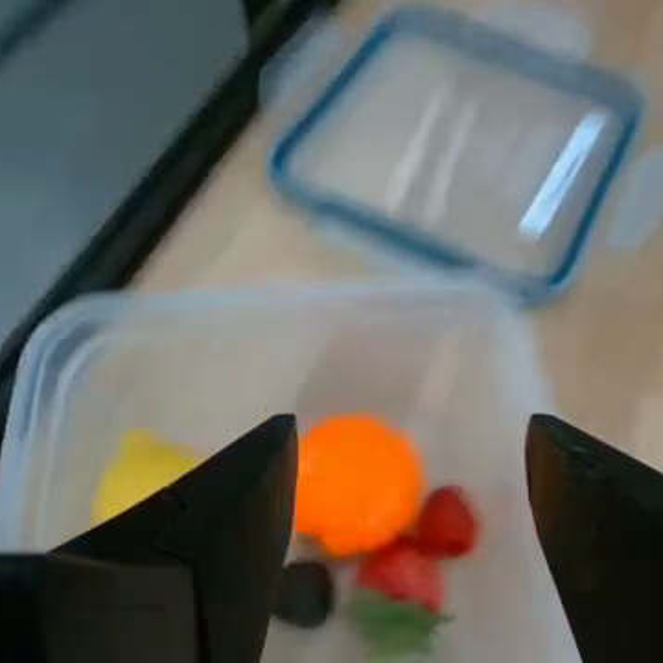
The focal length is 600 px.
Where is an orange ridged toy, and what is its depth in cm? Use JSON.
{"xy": [361, 477], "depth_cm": 20.8}
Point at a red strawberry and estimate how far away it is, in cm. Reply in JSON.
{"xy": [448, 525], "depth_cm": 21.6}
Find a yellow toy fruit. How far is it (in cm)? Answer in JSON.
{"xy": [148, 463], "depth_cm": 20.8}
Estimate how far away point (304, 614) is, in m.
0.20
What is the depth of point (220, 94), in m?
0.32
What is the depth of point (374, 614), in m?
0.20
